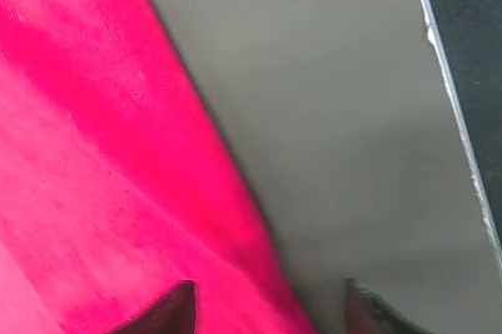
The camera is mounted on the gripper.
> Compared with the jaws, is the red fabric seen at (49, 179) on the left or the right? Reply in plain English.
Relative to my fingers, the red fabric seen at (49, 179) is on my left.
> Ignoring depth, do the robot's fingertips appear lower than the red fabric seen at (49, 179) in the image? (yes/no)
Yes.
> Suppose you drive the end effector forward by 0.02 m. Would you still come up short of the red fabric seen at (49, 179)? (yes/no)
yes
